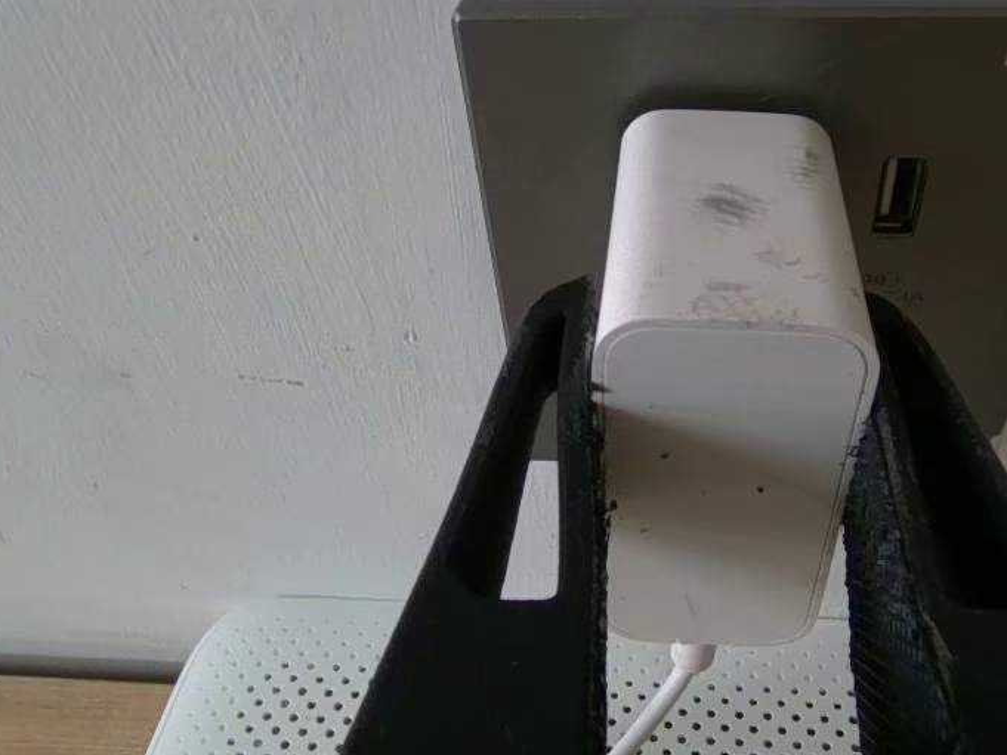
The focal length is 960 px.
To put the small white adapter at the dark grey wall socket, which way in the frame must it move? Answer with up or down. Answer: Up
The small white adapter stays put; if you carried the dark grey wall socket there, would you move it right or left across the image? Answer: Left
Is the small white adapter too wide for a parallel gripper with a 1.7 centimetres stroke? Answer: Yes
